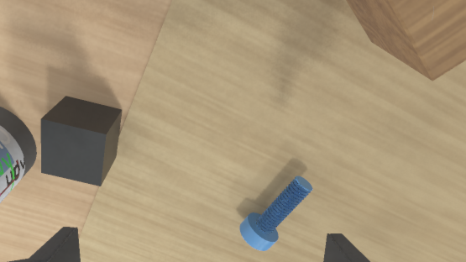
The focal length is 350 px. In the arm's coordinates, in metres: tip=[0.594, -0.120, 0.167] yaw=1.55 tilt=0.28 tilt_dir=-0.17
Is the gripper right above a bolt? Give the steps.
Bolt: pixel (265, 224)
Where the gripper would land: (209, 153)
Offset right in the image: about 0.035 m
Offset up in the image: about -0.037 m
Image right, in the arm's axes = (cos(yaw), sin(yaw)) = (cos(1.55), sin(1.55)) = (0.021, 1.000)
Image up, in the arm's axes = (-sin(yaw), cos(yaw)) = (-1.000, 0.021)
Move = offset right * image right + offset up * image up = 0.035 * (0.021, 1.000) + (-0.037) * (-1.000, 0.021) = (0.038, 0.034) m
Goal = tip + move = (0.594, -0.120) + (0.038, 0.034) = (0.632, -0.086) m
Distance to move = sqrt(0.038^2 + 0.034^2) = 0.051 m
Lined up (within 0.02 m)? 0.051 >= 0.02, so no
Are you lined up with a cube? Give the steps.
Cube: pixel (80, 140)
Where the gripper would land: (209, 153)
Offset right in the image: about -0.061 m
Offset up in the image: about 0.022 m
Image right, in the arm's axes = (cos(yaw), sin(yaw)) = (cos(1.55), sin(1.55)) = (0.021, 1.000)
Image up, in the arm's axes = (-sin(yaw), cos(yaw)) = (-1.000, 0.021)
Move = offset right * image right + offset up * image up = -0.061 * (0.021, 1.000) + 0.022 * (-1.000, 0.021) = (-0.023, -0.061) m
Goal = tip + move = (0.594, -0.120) + (-0.023, -0.061) = (0.571, -0.181) m
Distance to move = sqrt((-0.023)^2 + (-0.061)^2) = 0.065 m
Lined up (within 0.02 m)? 0.065 >= 0.02, so no
